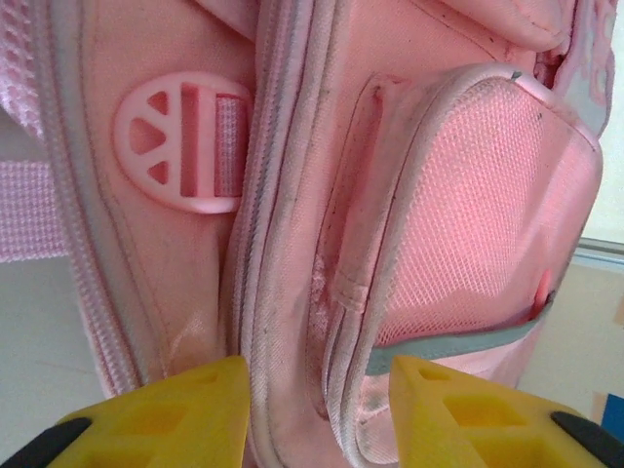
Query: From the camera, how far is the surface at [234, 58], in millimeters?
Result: The surface at [234, 58] sits about 94 millimeters away.
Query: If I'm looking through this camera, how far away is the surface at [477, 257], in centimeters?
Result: The surface at [477, 257] sits about 12.7 centimeters away.
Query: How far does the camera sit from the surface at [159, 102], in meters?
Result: About 0.082 meters.
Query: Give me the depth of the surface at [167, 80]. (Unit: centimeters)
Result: Approximately 8.1 centimeters.
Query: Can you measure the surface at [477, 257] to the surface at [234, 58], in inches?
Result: I get 3.8 inches.
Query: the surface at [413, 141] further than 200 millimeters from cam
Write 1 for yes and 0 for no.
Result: 0
